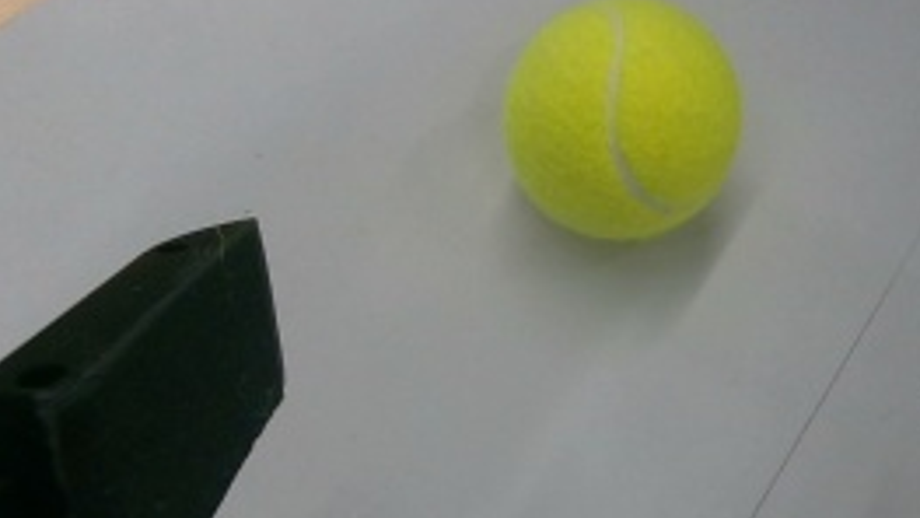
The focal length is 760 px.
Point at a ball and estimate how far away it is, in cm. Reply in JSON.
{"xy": [624, 117], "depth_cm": 18.4}
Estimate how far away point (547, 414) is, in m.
0.214
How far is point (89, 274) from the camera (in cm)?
22.5
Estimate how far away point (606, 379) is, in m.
0.219
